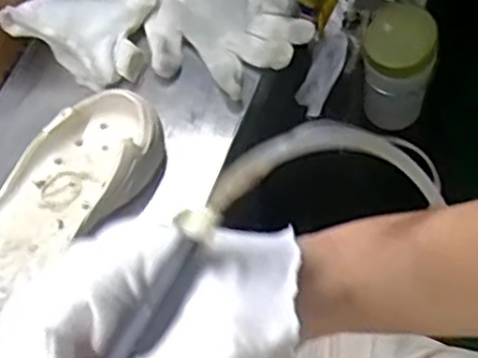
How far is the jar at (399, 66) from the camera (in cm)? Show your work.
Edges: (404, 1), (389, 131)
Real size ≈ 13.8 cm
Size in the image = √((404 − 389)² + (131 − 1)²) = 131 px
Focal length ≈ 730 px
Depth = focal length × real size / size in the image = 730 × 13.8 / 131 = 76.9 cm
